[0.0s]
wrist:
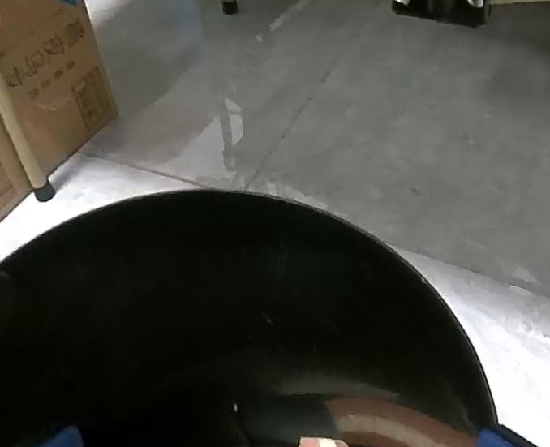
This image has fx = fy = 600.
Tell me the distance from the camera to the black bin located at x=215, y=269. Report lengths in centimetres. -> 28.1 cm
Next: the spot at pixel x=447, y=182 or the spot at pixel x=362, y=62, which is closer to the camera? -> the spot at pixel x=447, y=182
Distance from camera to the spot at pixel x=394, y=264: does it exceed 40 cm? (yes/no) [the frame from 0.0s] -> no
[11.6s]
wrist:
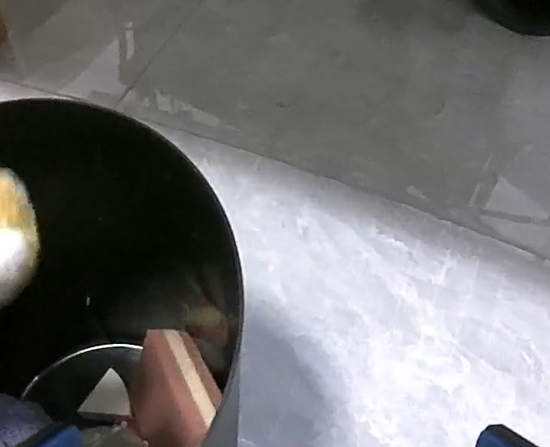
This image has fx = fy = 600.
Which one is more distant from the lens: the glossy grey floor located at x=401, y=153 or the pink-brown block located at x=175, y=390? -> the glossy grey floor
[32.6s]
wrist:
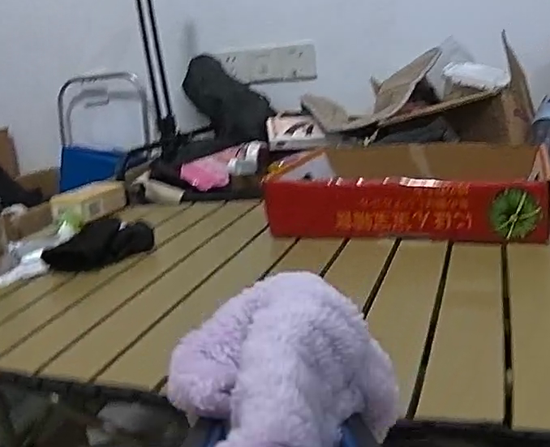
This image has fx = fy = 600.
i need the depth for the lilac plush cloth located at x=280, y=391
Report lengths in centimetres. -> 11.4 cm
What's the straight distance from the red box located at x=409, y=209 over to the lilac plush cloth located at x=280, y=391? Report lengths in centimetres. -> 56.8 cm
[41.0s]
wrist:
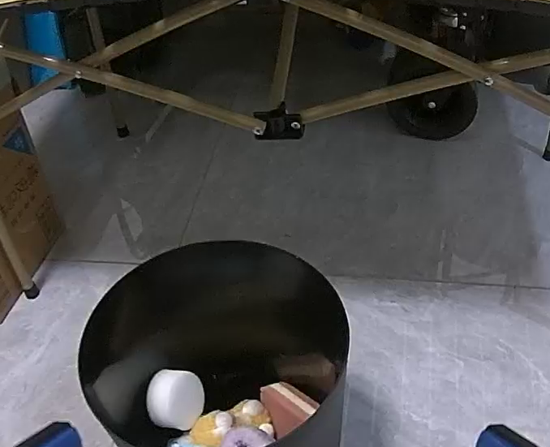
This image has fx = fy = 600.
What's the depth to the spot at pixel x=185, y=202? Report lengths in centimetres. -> 102.3 cm
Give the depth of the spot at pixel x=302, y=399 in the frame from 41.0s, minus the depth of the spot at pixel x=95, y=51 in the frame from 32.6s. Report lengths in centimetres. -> -99.0 cm
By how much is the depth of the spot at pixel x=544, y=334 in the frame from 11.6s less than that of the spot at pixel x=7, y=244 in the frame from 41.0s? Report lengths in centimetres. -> 29.8 cm
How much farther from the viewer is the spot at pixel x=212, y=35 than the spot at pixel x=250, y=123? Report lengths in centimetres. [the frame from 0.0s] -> 14.4 cm
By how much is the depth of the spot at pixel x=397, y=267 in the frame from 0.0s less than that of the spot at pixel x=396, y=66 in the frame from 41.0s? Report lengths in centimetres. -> 83.6 cm
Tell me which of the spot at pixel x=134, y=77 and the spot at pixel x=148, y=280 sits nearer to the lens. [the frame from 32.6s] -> the spot at pixel x=148, y=280
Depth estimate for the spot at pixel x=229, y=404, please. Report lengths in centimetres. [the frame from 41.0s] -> 69.7 cm
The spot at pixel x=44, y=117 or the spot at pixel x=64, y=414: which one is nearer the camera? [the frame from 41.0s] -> the spot at pixel x=64, y=414
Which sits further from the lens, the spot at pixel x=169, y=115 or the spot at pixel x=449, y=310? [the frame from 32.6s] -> the spot at pixel x=169, y=115
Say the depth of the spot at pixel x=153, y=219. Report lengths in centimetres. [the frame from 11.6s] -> 32.4 cm
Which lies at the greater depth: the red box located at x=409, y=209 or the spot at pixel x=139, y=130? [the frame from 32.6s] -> the spot at pixel x=139, y=130
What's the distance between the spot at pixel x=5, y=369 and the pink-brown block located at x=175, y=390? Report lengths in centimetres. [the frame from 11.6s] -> 14.5 cm
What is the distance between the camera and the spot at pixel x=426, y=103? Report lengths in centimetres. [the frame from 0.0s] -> 71.7 cm
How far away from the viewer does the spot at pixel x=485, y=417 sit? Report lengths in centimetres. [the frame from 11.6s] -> 47.2 cm
